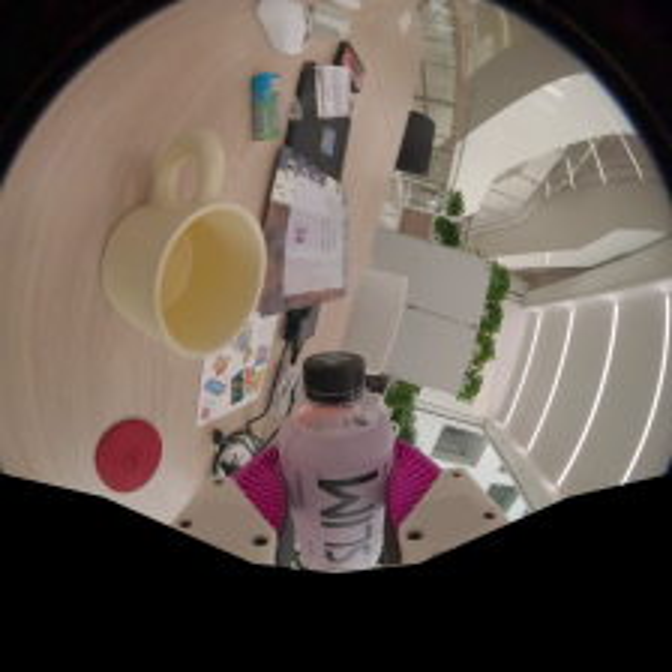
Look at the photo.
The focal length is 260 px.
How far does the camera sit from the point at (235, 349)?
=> Maybe 0.32 m.
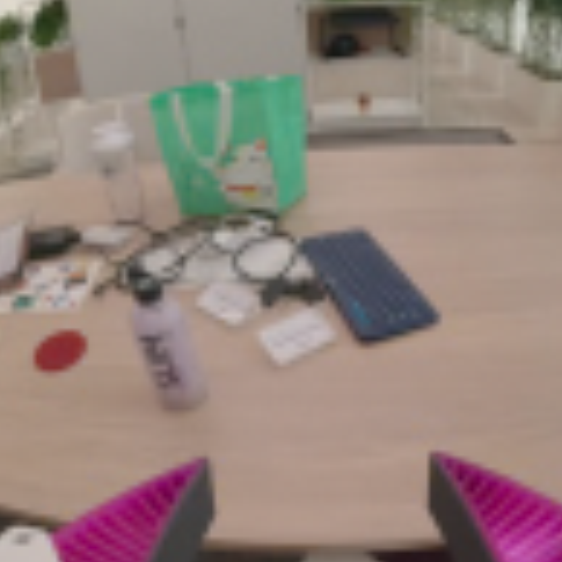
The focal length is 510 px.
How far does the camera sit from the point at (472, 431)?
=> Maybe 0.54 m.
